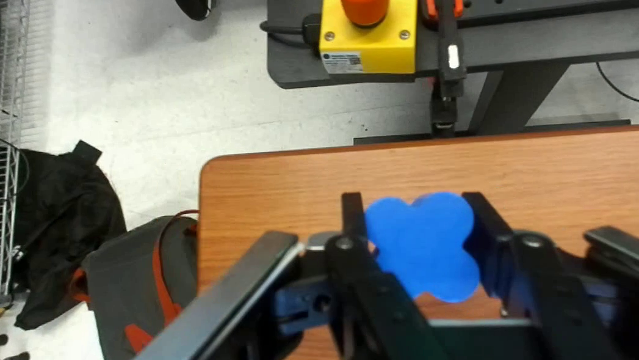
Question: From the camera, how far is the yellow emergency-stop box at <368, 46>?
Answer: About 33.1 cm from the camera.

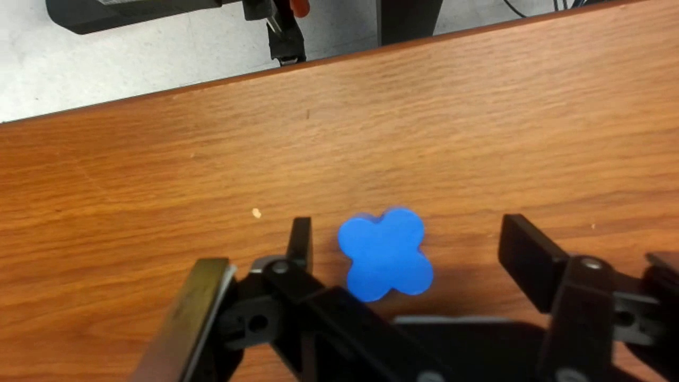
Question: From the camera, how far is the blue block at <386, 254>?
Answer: About 16.8 cm from the camera.

